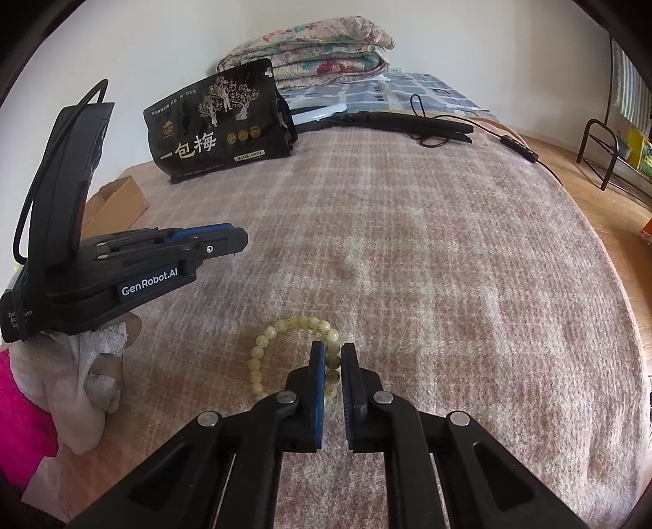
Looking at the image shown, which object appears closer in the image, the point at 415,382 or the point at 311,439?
the point at 311,439

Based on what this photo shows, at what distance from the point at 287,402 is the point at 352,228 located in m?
0.154

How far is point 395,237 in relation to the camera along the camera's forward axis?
7.33 inches

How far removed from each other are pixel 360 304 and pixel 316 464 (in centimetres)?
9.8

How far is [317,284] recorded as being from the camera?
0.560ft

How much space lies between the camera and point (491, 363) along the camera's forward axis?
0.118 metres

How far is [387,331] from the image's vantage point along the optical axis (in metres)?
0.142

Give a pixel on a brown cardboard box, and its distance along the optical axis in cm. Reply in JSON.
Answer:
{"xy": [118, 204], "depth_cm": 26.0}

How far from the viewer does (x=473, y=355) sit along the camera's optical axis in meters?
0.123

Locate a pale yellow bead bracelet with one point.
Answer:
[261, 351]

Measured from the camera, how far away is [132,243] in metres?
0.133

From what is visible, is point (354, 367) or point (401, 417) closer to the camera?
point (401, 417)

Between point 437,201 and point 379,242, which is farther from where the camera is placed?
point 437,201

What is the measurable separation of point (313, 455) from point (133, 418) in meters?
0.140

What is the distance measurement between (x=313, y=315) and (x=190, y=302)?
104 millimetres

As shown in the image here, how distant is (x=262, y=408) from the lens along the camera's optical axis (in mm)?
69

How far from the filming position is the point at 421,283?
158 mm

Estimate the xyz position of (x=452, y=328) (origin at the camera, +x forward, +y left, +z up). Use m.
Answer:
(0.136, -0.075, -0.027)

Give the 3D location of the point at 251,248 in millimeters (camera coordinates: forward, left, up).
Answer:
(205, 65, 29)
